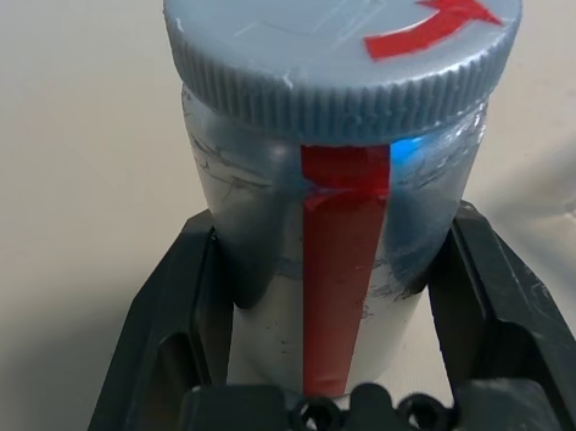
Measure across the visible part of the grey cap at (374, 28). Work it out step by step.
Actual size ≈ 4.7 cm
Edges: (168, 28), (516, 28)
Size in the image = 516 - 168 = 348 px
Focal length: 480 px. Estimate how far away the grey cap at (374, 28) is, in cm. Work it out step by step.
Distance = focal length · actual size / size in the image = 480 · 4.7 / 348 = 6.5 cm
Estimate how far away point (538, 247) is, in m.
0.173
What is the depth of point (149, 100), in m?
0.225
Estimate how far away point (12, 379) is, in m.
0.140
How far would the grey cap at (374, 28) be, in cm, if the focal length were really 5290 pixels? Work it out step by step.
Distance = focal length · actual size / size in the image = 5290 · 4.7 / 348 = 71.4 cm
